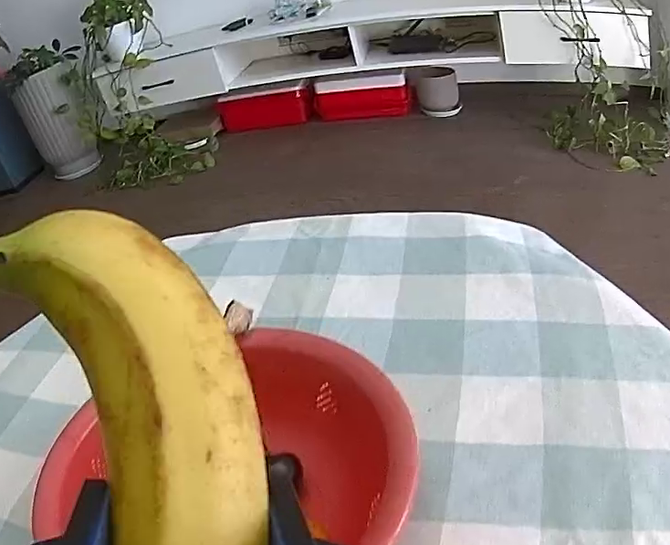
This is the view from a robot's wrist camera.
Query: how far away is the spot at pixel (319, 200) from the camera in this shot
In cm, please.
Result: 164.1
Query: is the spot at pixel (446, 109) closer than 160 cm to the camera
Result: Nope
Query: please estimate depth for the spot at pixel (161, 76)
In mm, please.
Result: 1951
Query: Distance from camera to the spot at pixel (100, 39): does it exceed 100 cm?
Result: Yep
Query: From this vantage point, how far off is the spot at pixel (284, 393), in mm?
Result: 324
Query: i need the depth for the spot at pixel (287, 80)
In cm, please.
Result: 207.5
